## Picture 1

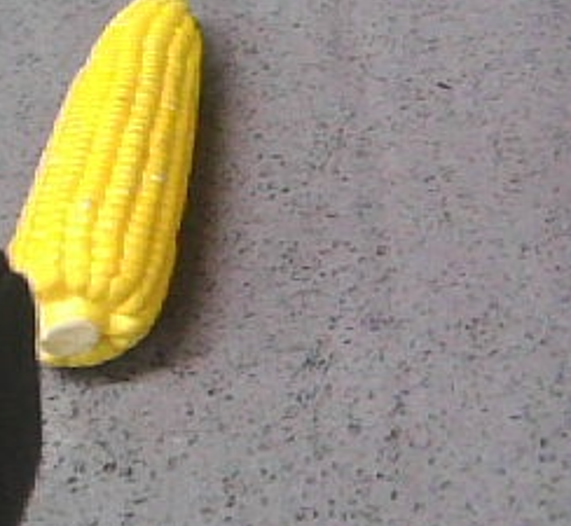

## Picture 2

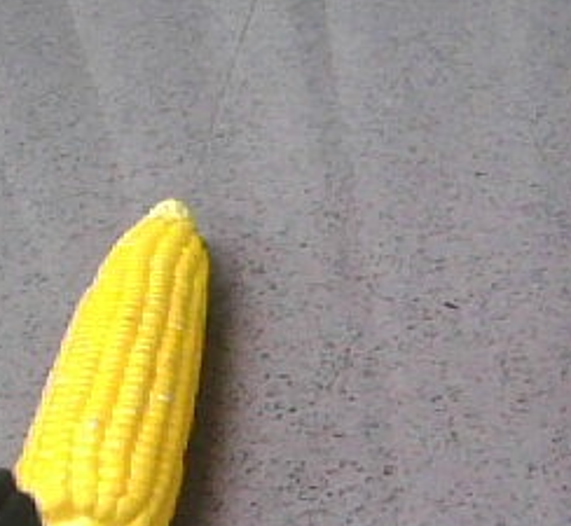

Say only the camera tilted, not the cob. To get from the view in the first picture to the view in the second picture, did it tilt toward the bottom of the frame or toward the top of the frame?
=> Toward the top of the frame
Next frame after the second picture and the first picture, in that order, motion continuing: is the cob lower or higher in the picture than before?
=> Higher
